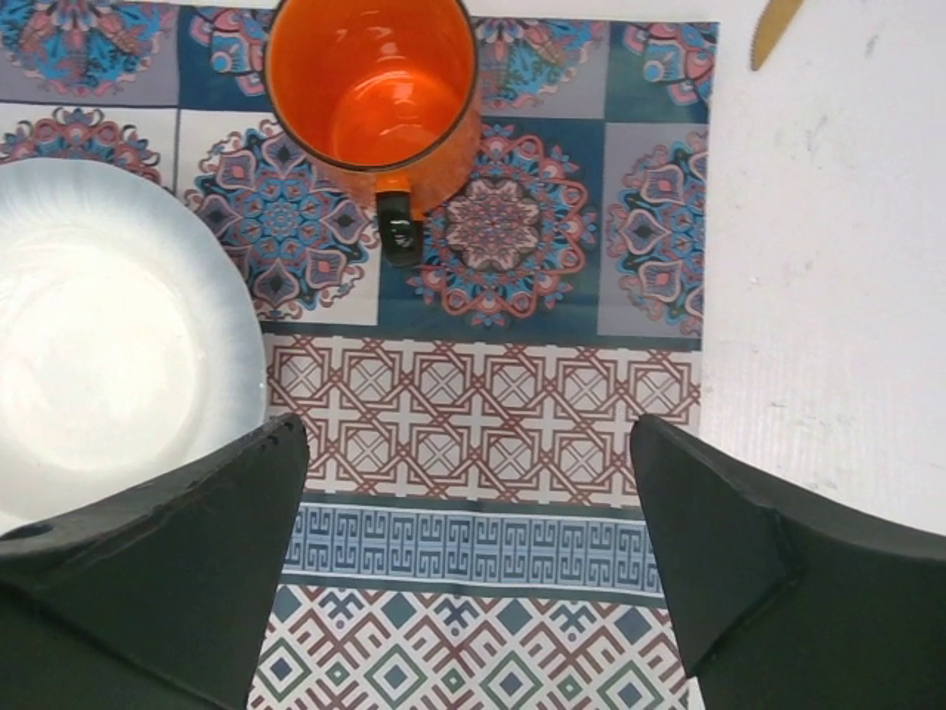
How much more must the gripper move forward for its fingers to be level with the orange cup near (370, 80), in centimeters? About 21.9 cm
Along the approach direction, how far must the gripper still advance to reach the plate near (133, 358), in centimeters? About 11.1 cm
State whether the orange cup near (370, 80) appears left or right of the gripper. Left
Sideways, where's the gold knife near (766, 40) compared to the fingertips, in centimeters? Right by 15.7 cm
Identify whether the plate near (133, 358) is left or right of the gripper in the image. Left
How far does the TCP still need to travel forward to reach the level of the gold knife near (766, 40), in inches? About 9.7 in
